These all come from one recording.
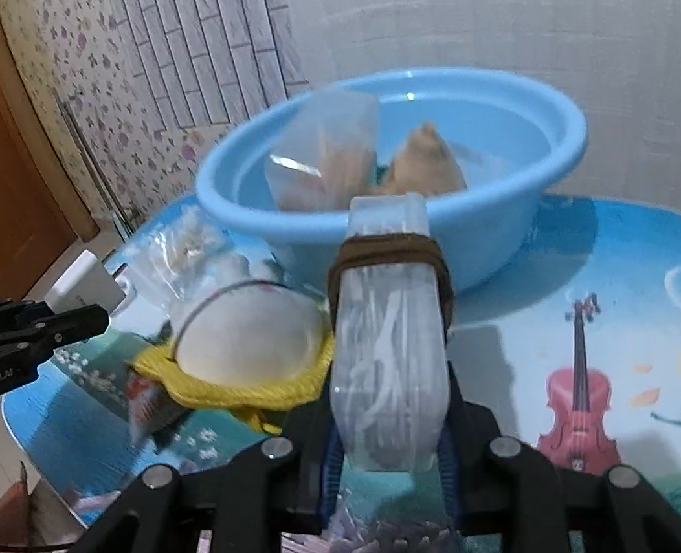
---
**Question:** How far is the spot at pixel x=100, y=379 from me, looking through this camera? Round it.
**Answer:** about 26 cm

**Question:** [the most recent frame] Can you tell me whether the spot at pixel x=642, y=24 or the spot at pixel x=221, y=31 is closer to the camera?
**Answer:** the spot at pixel x=642, y=24

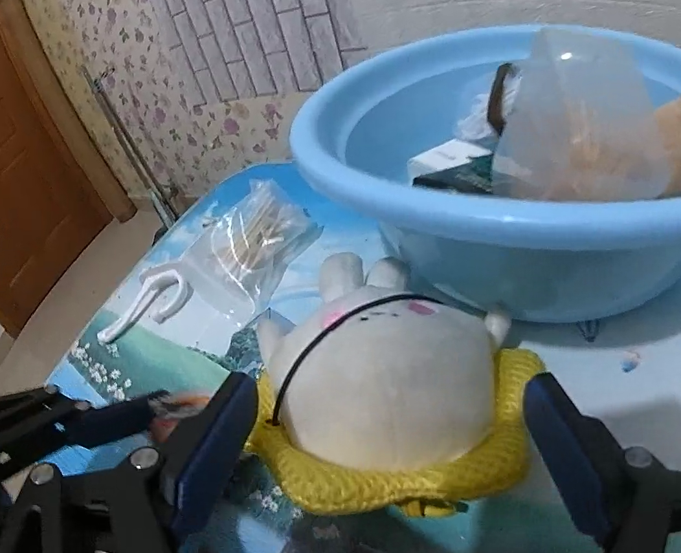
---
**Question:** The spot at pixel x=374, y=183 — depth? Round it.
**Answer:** about 12 cm

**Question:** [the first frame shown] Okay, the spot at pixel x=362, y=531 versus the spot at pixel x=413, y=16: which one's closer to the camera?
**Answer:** the spot at pixel x=362, y=531

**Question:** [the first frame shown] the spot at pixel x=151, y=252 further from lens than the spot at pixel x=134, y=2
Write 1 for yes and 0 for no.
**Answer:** 0

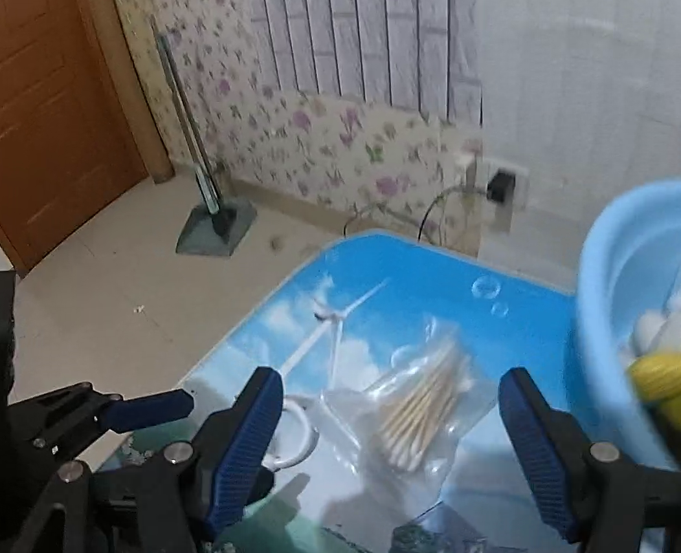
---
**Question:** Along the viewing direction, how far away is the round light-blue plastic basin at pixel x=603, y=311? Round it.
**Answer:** about 13 cm

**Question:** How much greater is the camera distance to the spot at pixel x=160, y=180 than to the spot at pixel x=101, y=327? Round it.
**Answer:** about 66 cm

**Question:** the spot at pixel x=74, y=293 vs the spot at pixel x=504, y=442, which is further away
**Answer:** the spot at pixel x=74, y=293

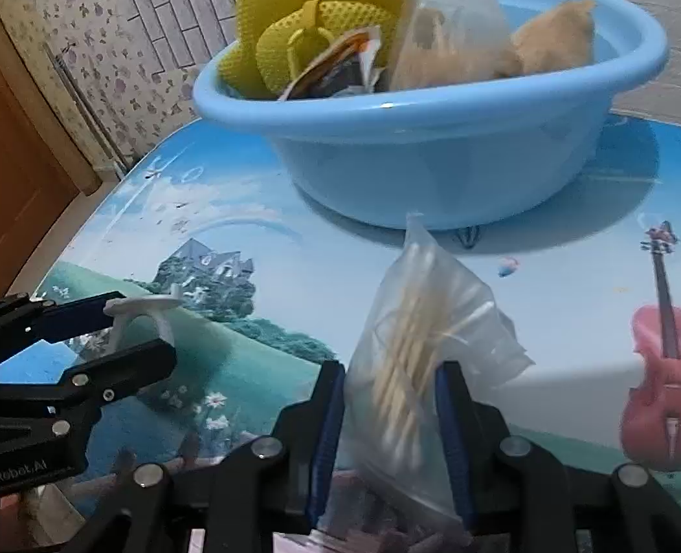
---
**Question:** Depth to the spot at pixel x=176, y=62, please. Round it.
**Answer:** about 98 cm

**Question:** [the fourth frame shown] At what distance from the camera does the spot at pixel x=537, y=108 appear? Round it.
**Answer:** about 10 cm

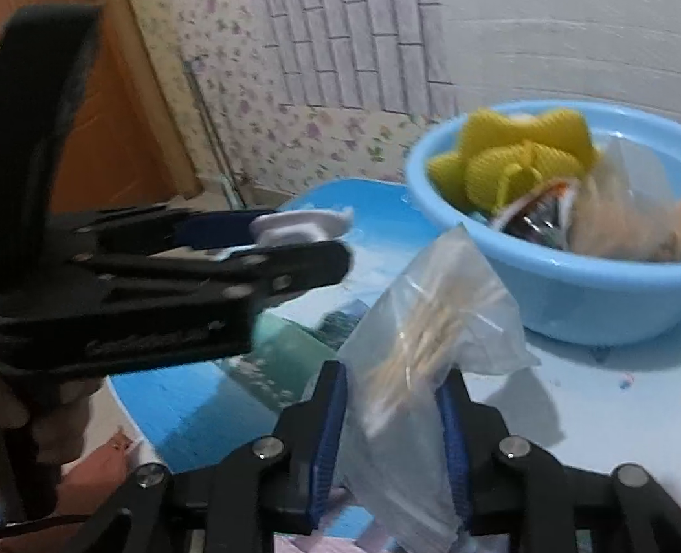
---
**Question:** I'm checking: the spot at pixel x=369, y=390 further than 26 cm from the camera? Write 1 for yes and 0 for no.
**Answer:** 0

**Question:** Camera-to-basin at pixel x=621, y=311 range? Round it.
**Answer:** about 17 cm

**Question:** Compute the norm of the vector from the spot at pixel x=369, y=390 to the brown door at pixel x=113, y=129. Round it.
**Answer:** about 222 cm

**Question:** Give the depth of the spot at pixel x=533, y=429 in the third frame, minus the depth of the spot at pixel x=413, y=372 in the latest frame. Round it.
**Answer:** -3 cm

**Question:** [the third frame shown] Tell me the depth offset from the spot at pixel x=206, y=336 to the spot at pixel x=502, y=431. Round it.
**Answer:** about -87 cm

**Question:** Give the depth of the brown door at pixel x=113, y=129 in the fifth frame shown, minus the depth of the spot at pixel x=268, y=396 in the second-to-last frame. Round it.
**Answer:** 160 cm

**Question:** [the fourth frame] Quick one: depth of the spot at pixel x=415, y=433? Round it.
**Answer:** about 11 cm

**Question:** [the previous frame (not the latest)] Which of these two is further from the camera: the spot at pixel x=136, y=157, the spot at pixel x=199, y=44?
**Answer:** the spot at pixel x=136, y=157

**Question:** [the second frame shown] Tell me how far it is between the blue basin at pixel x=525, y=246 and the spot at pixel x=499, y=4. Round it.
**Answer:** about 68 cm

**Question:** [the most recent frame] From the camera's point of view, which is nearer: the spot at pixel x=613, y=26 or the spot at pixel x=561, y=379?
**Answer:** the spot at pixel x=561, y=379

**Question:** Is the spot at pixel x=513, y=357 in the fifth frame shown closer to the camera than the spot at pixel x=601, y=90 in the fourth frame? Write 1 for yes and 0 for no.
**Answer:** 0

